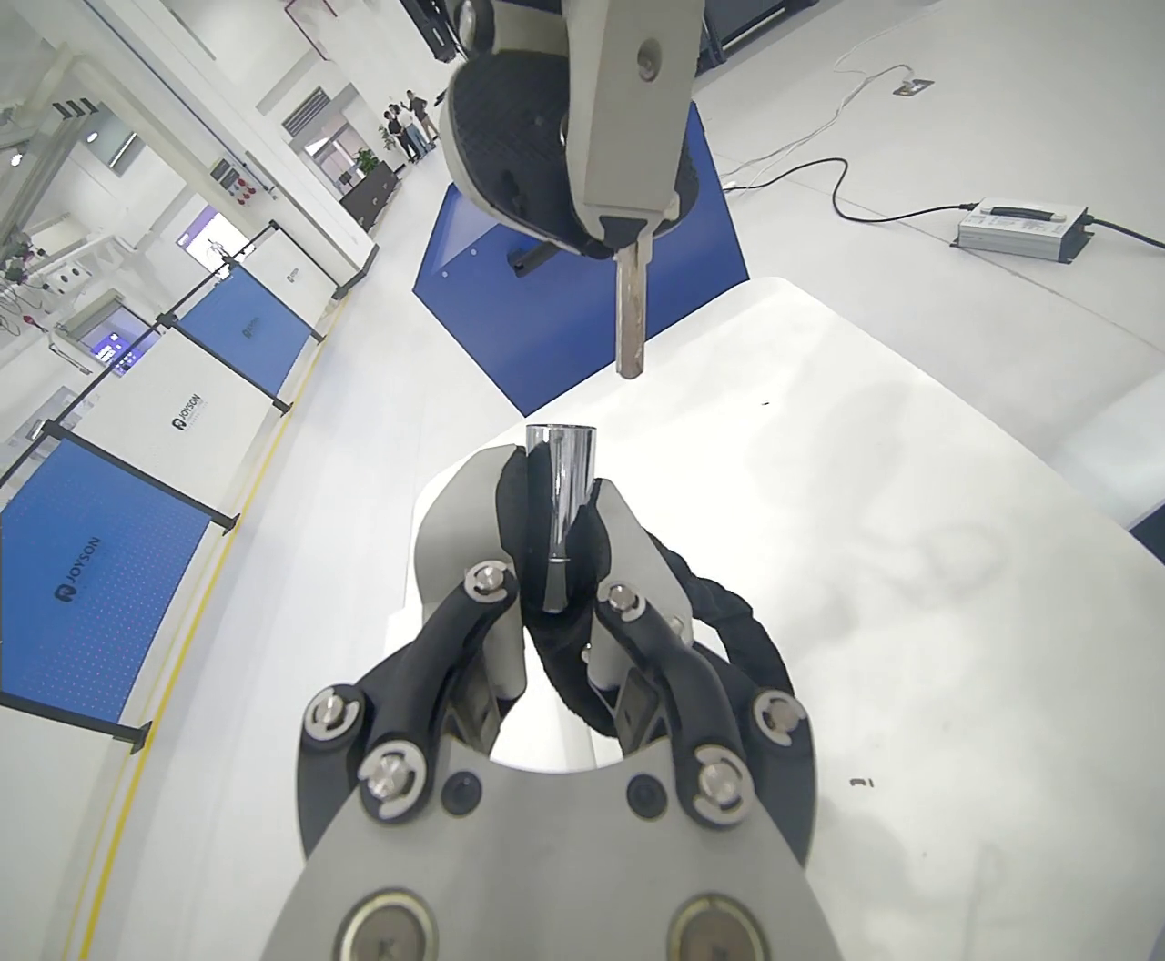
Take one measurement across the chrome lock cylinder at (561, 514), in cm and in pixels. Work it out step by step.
True size ≈ 4.8 cm
Endpoints: (561, 425), (561, 612)
Apparent size = 612 - 425 = 187 px
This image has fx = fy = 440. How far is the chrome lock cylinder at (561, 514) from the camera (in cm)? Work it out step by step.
Distance = focal length · true size / apparent size = 440 · 4.8 / 187 = 11.3 cm
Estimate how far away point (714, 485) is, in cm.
41.1
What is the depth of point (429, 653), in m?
0.073
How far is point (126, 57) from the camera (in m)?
3.371
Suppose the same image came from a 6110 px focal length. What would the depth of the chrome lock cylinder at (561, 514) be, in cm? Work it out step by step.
Distance = focal length · true size / apparent size = 6110 · 4.8 / 187 = 156.8 cm
